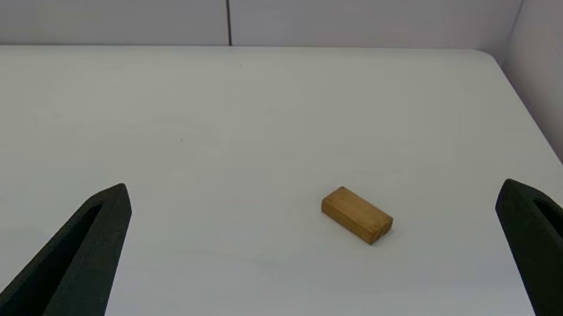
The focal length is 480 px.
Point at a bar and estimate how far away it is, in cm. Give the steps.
Location: (357, 215)
Edge pixels: (327, 195), (385, 234)
Apparent size = √((385 - 327)² + (234 - 195)²) = 70 px
Real size ≈ 6.1 cm
Distance from the camera = focal length × real size / apparent size = 480 × 6.1 / 70 = 41.8 cm
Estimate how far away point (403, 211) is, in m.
0.419
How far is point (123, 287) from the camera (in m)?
0.357
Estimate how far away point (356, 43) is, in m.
0.673
